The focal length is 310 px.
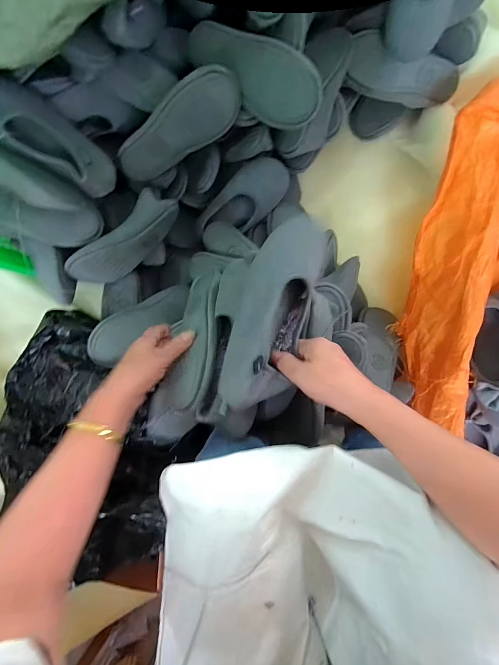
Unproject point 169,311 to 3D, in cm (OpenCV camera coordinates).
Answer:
(-15.6, -4.1, 60.8)

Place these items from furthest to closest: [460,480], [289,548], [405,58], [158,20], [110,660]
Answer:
[110,660] → [405,58] → [158,20] → [289,548] → [460,480]

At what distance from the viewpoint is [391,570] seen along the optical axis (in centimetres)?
29.0

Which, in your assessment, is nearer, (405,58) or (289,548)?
(289,548)

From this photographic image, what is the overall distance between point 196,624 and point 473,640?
23.3 cm

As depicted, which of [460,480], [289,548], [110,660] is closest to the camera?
[460,480]

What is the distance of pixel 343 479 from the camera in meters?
0.321

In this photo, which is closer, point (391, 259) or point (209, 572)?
point (209, 572)

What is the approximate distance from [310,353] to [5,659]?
32.8 cm

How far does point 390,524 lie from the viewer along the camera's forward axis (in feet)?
0.966

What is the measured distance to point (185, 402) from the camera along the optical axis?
397 millimetres

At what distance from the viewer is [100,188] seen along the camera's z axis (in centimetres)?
51.4

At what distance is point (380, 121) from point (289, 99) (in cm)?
33.1

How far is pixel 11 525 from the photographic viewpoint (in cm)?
27.8

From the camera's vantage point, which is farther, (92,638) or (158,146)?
(92,638)

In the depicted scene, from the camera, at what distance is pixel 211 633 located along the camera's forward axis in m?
0.286

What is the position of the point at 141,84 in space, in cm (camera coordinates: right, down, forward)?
(-18.4, -42.2, 52.7)

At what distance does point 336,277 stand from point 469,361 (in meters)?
0.262

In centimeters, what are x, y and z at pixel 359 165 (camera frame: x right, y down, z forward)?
(26.1, -39.4, 73.2)

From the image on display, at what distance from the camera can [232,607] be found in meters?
0.285

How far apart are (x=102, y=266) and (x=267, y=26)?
0.479 m

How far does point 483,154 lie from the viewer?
1.806 feet
